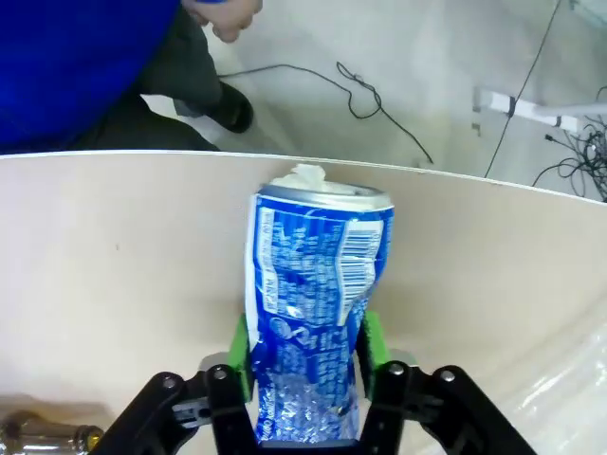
In camera coordinates, point (x=381, y=283) has a depth of 16.3 centimetres.
In terms of distance to the camera, between point (x=18, y=157) and the dented blue can seen at (x=318, y=285) the larger belongs to point (x=18, y=157).
As far as I can tell, point (x=432, y=330) is 16.9 centimetres from the camera.
